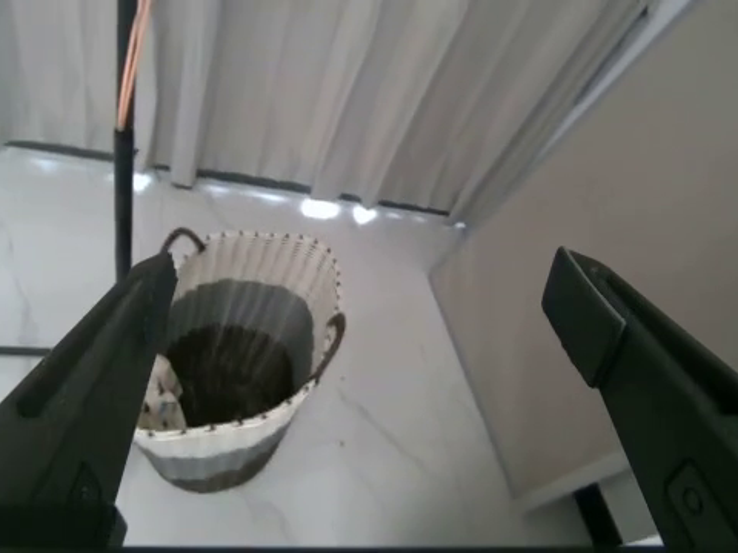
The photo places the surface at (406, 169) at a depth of 1.83m.
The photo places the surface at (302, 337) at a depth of 1.11m.
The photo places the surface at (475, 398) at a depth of 1.51m.
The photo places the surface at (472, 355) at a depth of 1.55m.
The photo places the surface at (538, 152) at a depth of 1.78m.
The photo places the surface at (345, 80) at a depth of 1.48m.
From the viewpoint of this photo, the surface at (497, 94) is 1.68m away.
